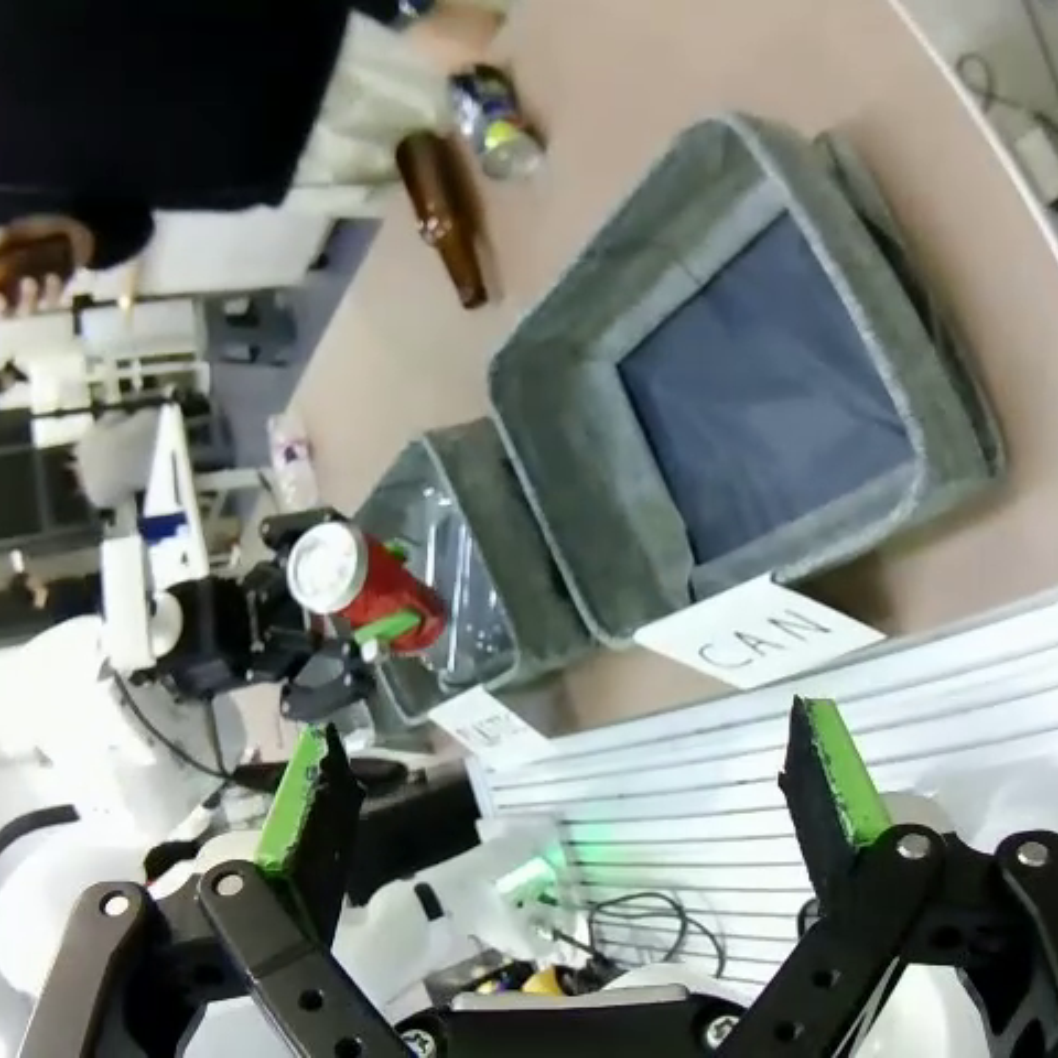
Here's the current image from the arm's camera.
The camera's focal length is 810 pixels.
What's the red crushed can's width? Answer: 4.7 centimetres
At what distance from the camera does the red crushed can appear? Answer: 43.4 centimetres
